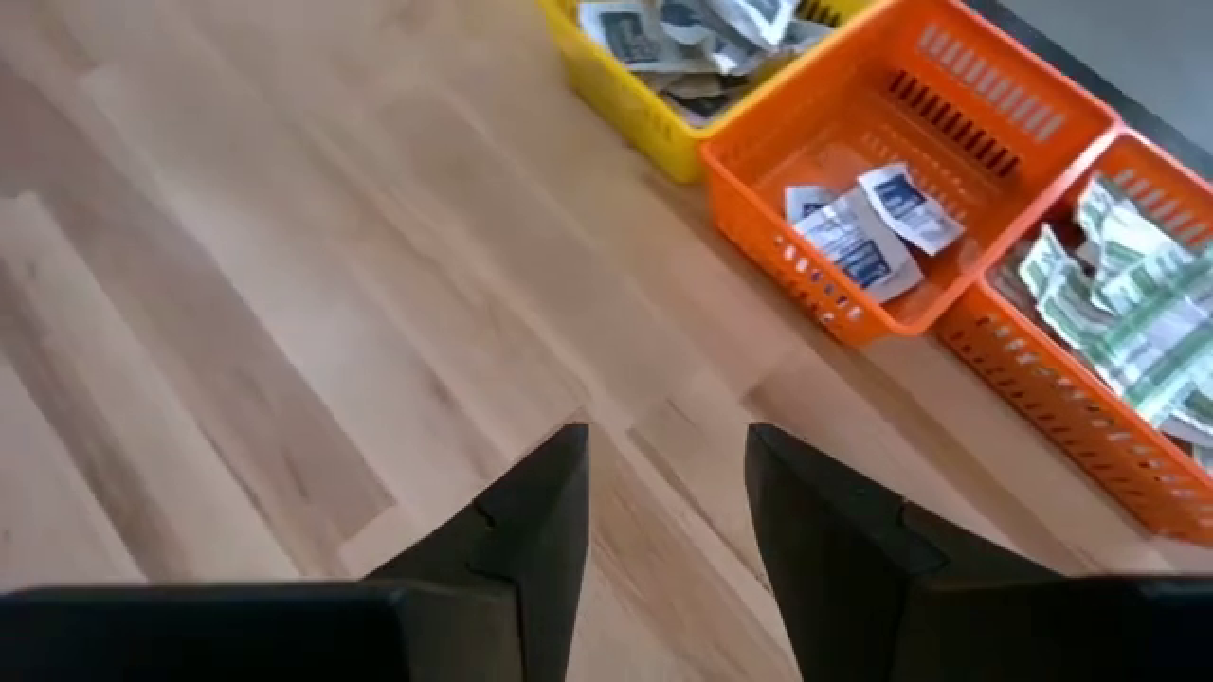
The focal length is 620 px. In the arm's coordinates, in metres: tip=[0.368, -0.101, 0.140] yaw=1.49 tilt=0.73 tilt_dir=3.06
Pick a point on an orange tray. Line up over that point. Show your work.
Orange tray: pixel (923, 93)
Going straight down, the gripper lands at: (639, 524)
Gap right in the image ≈ 0.147 m
Gap up in the image ≈ 0.208 m
Image right, in the arm's axes = (cos(yaw), sin(yaw)) = (cos(1.49), sin(1.49)) = (0.081, 0.997)
Image up, in the arm's axes = (-sin(yaw), cos(yaw)) = (-0.997, 0.081)
Move = gap right * image right + gap up * image up = 0.147 * (0.081, 0.997) + 0.208 * (-0.997, 0.081) = (-0.195, 0.163) m
New position = tip + move = (0.368, -0.101) + (-0.195, 0.163) = (0.173, 0.062) m
Distance to move = sqrt((-0.195)^2 + 0.163^2) = 0.254 m
Lined up before moving (within 0.02 m)? 0.254 >= 0.02, so no
